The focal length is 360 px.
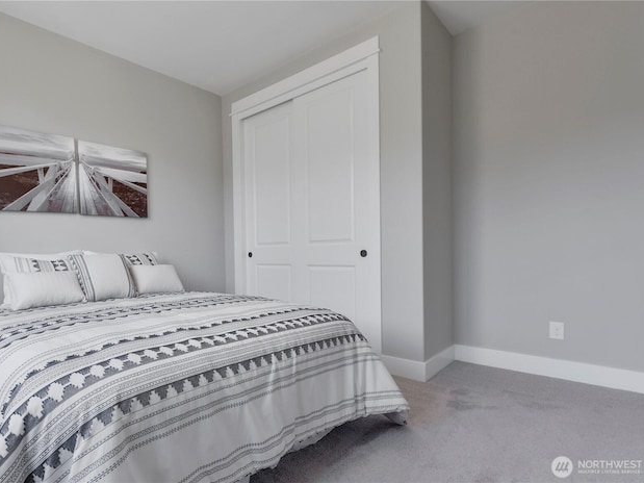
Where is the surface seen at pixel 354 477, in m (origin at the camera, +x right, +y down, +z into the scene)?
(0.12, 0.86, 1.30)

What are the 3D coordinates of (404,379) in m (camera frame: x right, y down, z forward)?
(0.54, 0.90, 2.33)

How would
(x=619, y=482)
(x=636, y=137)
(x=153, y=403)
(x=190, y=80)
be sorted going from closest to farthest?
(x=153, y=403) → (x=619, y=482) → (x=636, y=137) → (x=190, y=80)

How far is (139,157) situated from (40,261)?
121 centimetres

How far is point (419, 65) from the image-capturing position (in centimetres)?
229

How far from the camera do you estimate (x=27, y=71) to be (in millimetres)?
2433

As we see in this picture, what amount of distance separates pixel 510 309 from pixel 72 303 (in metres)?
2.76

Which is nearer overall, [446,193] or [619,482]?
[619,482]

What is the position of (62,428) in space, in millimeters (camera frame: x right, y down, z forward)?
(-593, 427, 815)

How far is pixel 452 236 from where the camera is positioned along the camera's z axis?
2724 millimetres

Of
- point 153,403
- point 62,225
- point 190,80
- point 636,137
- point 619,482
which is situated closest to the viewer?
point 153,403

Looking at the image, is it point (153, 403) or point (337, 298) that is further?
point (337, 298)

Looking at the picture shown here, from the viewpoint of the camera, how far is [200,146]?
11.5 feet

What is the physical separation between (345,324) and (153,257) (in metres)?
1.84

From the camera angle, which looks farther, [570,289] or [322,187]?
[322,187]

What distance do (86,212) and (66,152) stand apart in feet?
1.47

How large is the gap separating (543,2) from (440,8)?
0.65 meters

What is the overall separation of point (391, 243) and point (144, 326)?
1625 millimetres

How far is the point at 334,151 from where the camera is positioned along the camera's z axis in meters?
2.76

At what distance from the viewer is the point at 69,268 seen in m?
2.16

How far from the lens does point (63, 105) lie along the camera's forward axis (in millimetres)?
2591

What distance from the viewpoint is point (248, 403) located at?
113cm

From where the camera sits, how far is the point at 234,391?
110 centimetres
